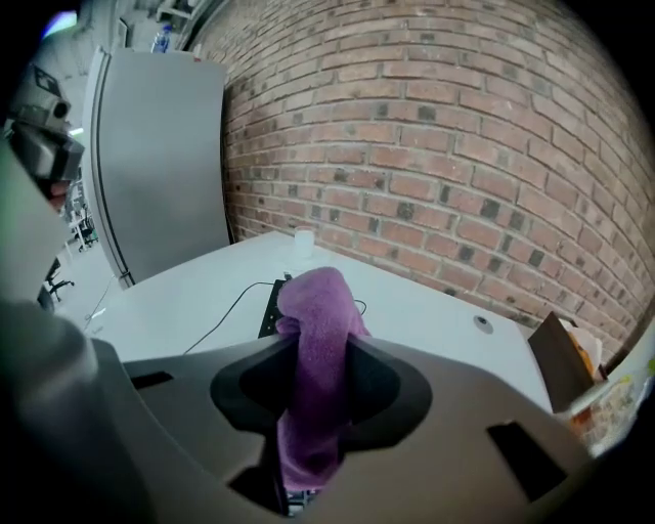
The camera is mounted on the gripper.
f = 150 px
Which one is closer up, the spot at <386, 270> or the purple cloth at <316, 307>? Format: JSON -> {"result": "purple cloth at <316, 307>"}
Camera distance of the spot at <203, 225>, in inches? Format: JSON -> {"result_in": 22}
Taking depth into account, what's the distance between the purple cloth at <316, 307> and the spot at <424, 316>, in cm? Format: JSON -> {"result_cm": 29}
